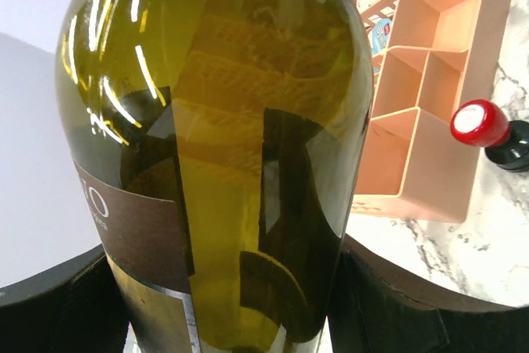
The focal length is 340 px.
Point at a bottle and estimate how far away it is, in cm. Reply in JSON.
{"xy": [214, 89], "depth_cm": 5.6}
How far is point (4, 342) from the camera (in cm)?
6.0
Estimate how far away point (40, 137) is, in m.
0.63
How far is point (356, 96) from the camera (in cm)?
6.4
